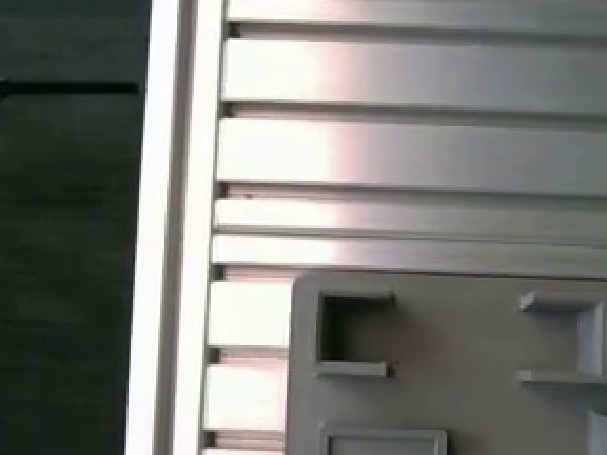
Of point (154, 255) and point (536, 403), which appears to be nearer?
point (536, 403)

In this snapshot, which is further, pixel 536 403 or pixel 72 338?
pixel 72 338

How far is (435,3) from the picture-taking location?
1.374 feet

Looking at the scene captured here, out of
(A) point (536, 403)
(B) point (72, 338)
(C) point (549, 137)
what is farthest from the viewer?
(B) point (72, 338)

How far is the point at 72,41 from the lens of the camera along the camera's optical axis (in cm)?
140.0

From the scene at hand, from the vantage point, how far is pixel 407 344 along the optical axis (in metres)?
0.39

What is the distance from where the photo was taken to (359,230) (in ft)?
1.33

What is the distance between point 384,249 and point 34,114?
1.10 m

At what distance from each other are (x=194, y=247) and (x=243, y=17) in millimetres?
116

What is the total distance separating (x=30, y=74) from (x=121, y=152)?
0.20m

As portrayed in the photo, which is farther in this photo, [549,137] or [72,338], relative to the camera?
[72,338]

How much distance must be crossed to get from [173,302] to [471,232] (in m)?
0.15

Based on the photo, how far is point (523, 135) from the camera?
0.40 meters

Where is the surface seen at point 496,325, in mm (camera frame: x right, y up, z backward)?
(90, -45, -382)

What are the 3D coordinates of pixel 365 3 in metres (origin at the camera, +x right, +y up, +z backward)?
(0.031, 0.109, -0.423)

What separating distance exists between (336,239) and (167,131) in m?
0.10

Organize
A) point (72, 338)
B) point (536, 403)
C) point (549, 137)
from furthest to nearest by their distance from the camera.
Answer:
point (72, 338) → point (549, 137) → point (536, 403)

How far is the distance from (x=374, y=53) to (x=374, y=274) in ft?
0.36

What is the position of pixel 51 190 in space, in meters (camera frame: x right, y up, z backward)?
(-0.385, 0.054, -1.358)

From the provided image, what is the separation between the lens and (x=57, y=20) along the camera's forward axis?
140.9 cm

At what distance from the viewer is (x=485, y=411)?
0.38 metres

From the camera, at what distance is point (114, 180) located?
4.420 ft

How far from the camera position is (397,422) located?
1.244 feet
